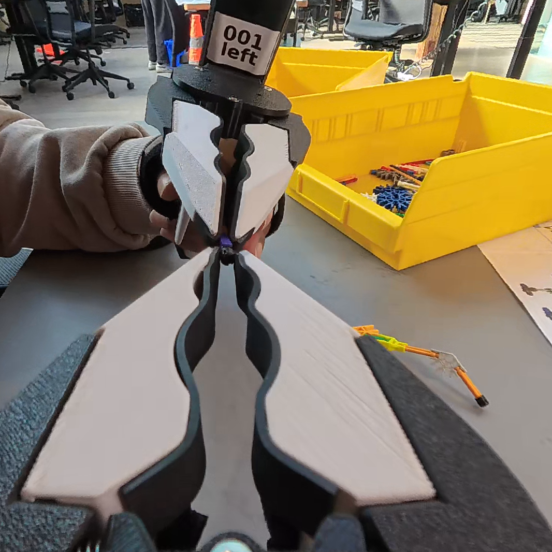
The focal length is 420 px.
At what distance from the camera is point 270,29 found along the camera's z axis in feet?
0.82

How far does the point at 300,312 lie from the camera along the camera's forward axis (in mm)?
106

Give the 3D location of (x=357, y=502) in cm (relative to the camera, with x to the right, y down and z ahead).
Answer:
(1.2, 3.5, 6.3)

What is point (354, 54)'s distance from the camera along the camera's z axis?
0.74 m

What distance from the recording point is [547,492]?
217 mm

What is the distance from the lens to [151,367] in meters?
0.08

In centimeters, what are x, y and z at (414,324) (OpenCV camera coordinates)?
(9.8, 3.8, 31.9)

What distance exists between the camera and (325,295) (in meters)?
0.34

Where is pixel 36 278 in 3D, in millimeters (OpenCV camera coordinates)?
(-213, 4, 347)

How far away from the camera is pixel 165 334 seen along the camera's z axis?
94 mm

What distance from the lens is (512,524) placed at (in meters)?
0.06

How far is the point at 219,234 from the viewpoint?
16.2 cm
